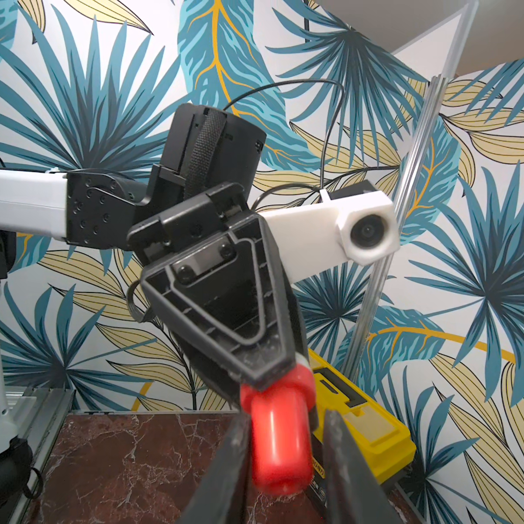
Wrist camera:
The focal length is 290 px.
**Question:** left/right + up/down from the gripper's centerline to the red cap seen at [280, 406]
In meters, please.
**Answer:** Left by 0.003 meters; up by 0.010 meters.

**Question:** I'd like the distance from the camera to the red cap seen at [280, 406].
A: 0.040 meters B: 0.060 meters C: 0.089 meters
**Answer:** C: 0.089 meters

